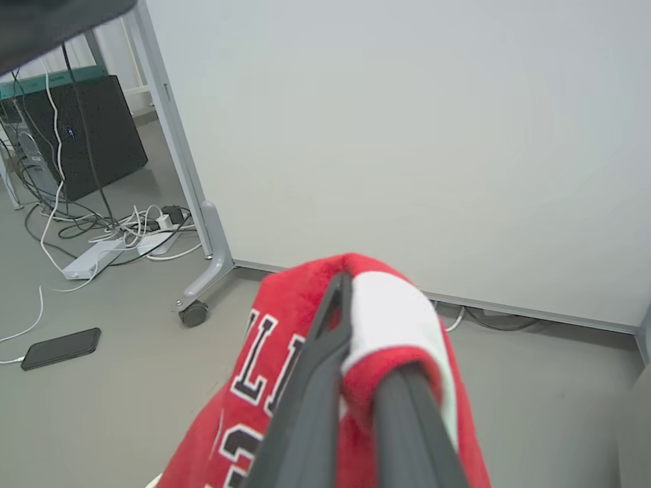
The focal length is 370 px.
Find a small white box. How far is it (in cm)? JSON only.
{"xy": [105, 251], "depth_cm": 114.7}
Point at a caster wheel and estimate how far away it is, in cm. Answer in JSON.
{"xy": [195, 312], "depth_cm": 85.5}
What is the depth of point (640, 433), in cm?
38.8
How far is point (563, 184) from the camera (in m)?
0.57
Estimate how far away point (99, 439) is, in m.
0.64
